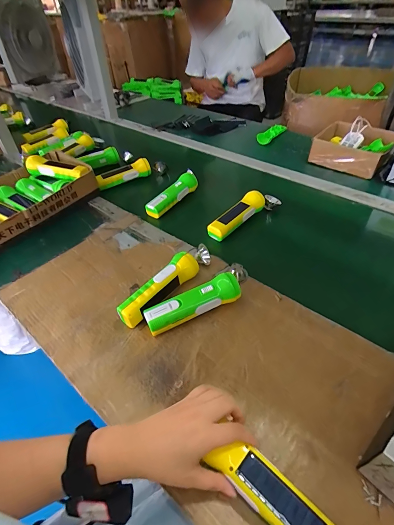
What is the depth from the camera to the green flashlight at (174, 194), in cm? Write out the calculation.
Opposite edges: (147, 214), (195, 176)
Actual size across the view ~ 16.2 cm
Size in pixels = sqrt((195 - 147)**2 + (214 - 176)**2) = 61 px
Focal length ~ 290 px
Distance = focal length * actual size / size in pixels = 290 * 16.2 / 61 = 77.0 cm
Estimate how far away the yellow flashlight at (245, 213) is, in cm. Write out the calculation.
Opposite edges: (207, 234), (271, 195)
Actual size across the view ~ 17.9 cm
Size in pixels = sqrt((271 - 207)**2 + (234 - 195)**2) = 75 px
Distance = focal length * actual size / size in pixels = 290 * 17.9 / 75 = 69.2 cm
